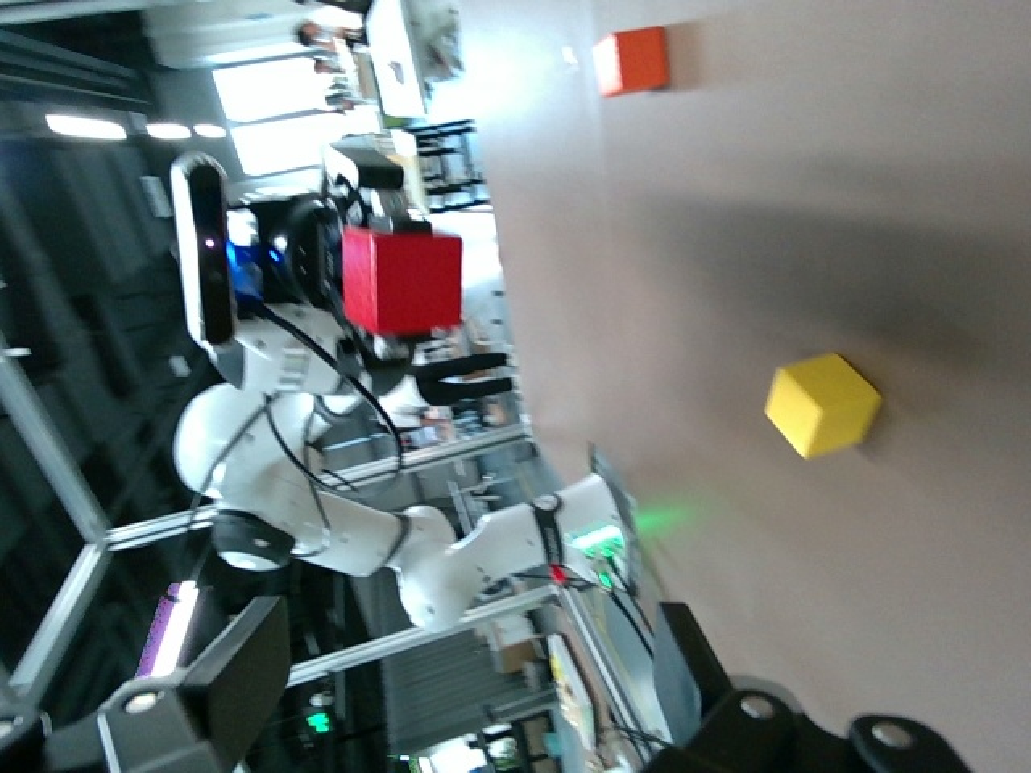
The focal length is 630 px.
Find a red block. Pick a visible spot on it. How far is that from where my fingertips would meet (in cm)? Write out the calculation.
Where the fingertips would meet: at (478, 616), depth ≈ 16.4 cm
Red block: at (421, 290), depth ≈ 32.8 cm
Ahead = object depth − fingertip depth = 32.8 − 16.4 = 16.4 cm
Right of the fingertips ≈ -4.1 cm
Down from the fingertips ≈ -11.2 cm
Total distance = √(ahead² + right² + down²) = √(16.4² + (-4.1)² + (-11.2)²) = 20.3 cm
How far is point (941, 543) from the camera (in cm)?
40.4
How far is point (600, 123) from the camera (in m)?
0.768
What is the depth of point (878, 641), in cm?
49.1
